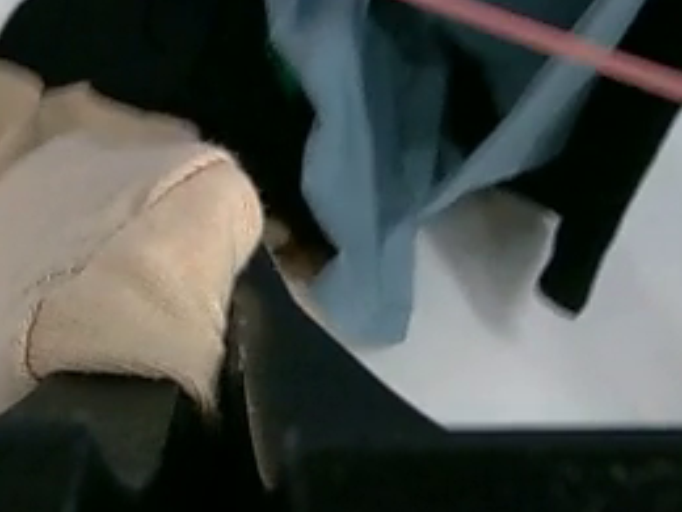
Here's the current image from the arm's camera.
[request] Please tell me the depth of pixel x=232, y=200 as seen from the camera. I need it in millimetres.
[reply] 126 mm
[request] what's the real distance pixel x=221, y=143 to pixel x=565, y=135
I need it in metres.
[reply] 0.187 m
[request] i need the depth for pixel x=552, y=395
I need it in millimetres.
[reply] 610 mm
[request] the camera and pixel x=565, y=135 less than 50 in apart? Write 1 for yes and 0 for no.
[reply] 1
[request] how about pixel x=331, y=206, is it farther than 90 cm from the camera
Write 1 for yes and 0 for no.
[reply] 0
